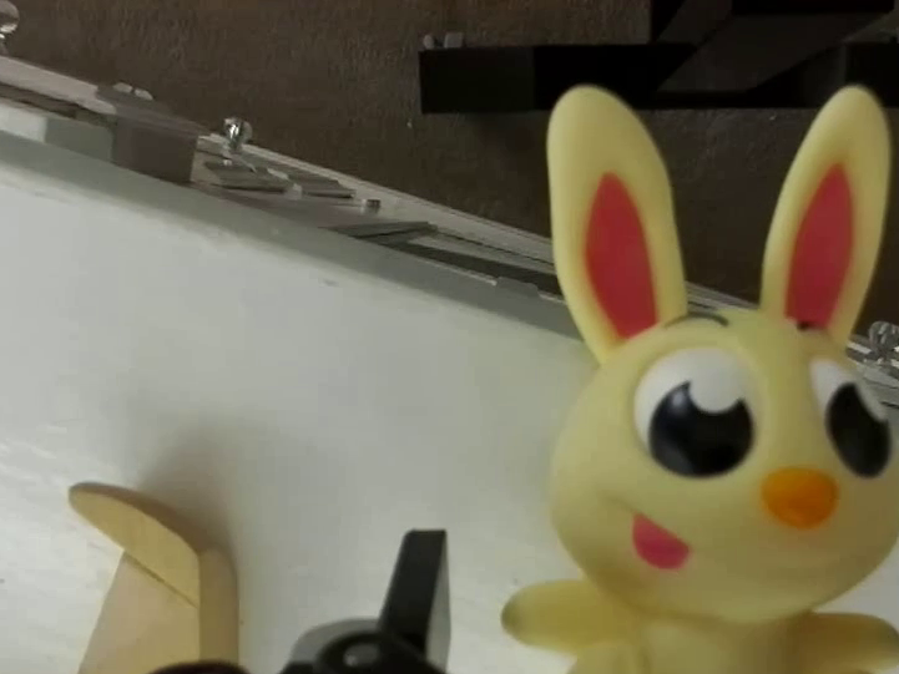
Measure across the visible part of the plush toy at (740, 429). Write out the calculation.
True size ≈ 4.8 cm
Edges: (566, 424), (892, 434)
Apparent size = √((892 - 566)² + (434 - 424)²) = 326 px
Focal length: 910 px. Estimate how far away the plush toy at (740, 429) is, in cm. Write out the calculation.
Depth = focal length × true size / apparent size = 910 × 4.8 / 326 = 13.4 cm
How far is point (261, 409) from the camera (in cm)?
17.2
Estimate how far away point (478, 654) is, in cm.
18.5
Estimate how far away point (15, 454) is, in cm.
17.6
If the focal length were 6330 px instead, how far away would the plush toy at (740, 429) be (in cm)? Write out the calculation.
Depth = focal length × true size / apparent size = 6330 × 4.8 / 326 = 93.2 cm
